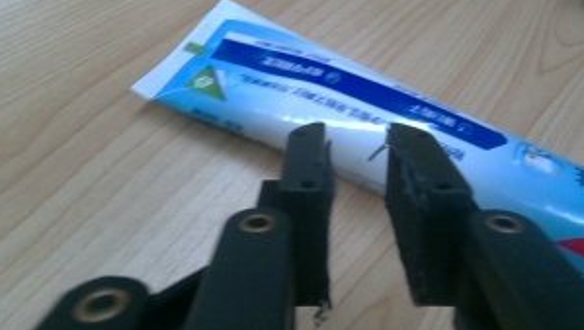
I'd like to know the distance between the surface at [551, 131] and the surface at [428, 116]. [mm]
84 millimetres
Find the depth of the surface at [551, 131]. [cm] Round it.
18 centimetres
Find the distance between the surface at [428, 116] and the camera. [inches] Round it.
5 inches
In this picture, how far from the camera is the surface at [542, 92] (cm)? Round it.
19 centimetres
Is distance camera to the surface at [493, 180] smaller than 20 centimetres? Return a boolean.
true
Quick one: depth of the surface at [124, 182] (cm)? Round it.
15 centimetres
